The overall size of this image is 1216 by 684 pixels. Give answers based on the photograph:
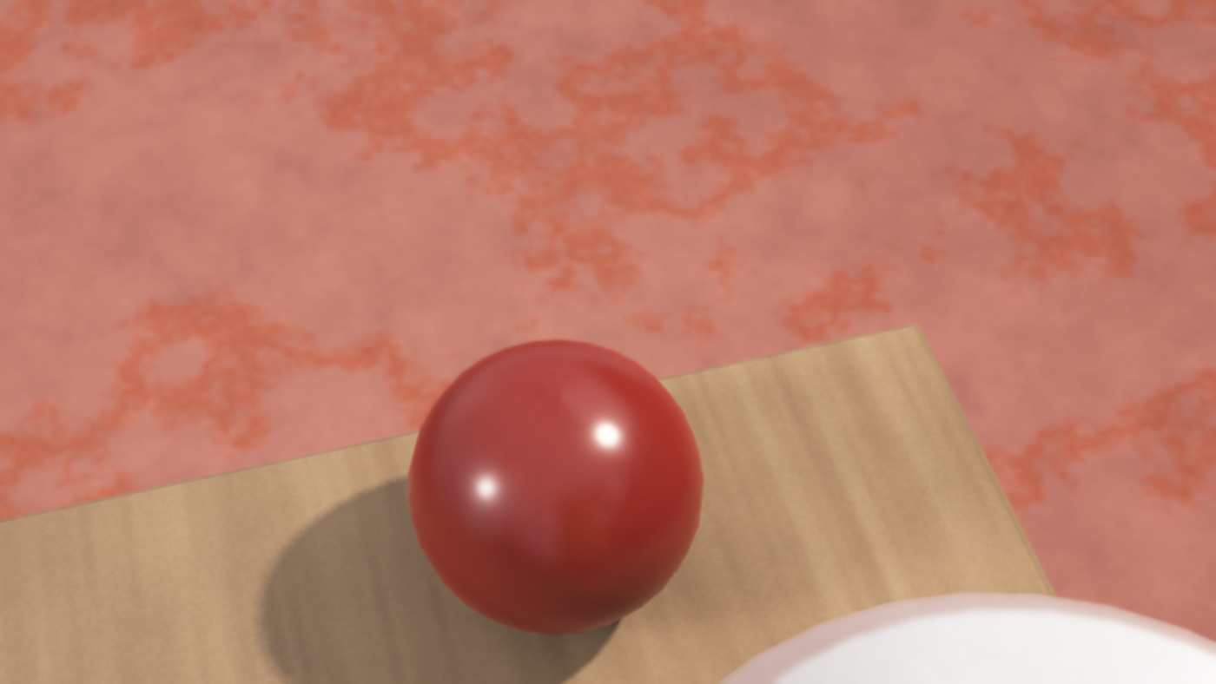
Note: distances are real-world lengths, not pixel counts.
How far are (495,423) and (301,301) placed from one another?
3.676 feet

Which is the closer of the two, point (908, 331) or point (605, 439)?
point (605, 439)

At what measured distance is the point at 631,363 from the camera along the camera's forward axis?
0.26 m

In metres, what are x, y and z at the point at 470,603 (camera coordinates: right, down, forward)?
(-0.020, 0.037, 0.257)

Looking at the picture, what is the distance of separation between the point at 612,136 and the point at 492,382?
122.1 centimetres

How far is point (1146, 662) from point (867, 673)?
20mm

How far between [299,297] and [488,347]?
0.495 ft

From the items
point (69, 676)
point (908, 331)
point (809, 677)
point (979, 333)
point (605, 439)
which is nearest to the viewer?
point (809, 677)

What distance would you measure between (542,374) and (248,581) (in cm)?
6.3

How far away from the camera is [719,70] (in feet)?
4.96

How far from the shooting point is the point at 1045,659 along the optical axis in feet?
0.43

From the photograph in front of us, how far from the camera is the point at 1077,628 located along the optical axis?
0.436 feet

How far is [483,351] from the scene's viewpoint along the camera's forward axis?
1.32 metres

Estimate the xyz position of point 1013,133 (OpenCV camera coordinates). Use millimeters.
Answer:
(328, -169, 1465)

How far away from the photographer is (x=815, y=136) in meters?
1.46

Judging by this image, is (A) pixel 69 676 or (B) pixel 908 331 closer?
(A) pixel 69 676

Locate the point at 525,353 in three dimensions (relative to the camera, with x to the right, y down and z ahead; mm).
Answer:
(-12, 2, 255)

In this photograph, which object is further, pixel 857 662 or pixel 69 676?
pixel 69 676

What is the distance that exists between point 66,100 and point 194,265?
22.4 cm

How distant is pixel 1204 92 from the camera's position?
4.914 ft

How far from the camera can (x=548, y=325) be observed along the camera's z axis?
4.369ft

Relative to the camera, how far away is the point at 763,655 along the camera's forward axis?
0.444ft

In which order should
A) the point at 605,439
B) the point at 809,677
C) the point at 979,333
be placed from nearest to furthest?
the point at 809,677 → the point at 605,439 → the point at 979,333
